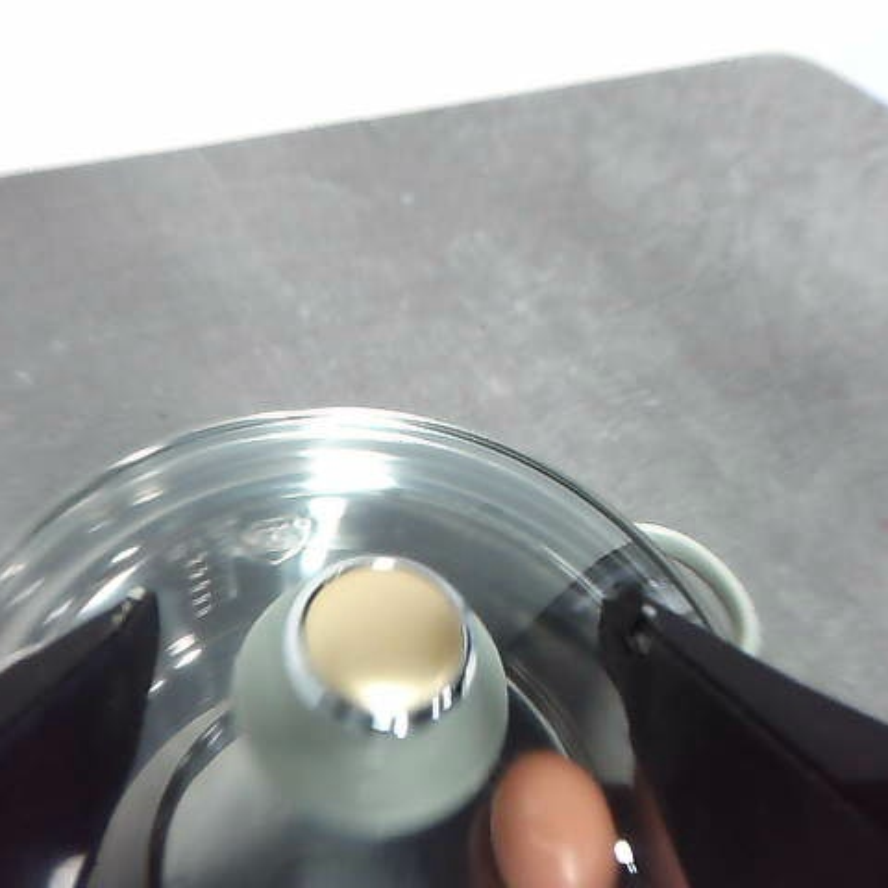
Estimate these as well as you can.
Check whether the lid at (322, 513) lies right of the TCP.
no
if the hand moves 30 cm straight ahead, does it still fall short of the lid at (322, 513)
no
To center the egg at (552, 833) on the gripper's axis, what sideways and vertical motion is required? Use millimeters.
The gripper should go 55 mm right and 144 mm down.
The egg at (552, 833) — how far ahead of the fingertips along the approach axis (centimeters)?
About 10 cm along the axis.
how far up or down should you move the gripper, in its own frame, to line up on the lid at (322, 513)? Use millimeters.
The up/down offset of the lid at (322, 513) from the tool axis, in the gripper frame, is 58 mm down.
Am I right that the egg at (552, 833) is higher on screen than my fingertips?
No.
